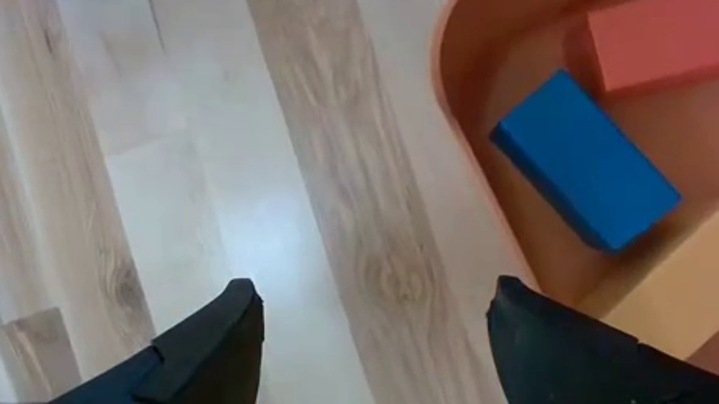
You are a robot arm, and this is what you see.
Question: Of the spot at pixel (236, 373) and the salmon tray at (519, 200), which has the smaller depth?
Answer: Closer: the spot at pixel (236, 373)

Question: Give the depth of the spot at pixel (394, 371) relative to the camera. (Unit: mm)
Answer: Depth: 218 millimeters.

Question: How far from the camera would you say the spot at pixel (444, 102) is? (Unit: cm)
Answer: I'd estimate 14.6 centimeters.

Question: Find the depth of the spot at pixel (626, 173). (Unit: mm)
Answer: About 181 millimeters from the camera.

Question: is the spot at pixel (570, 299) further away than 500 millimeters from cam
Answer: No.

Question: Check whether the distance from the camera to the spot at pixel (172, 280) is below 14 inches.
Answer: Yes.

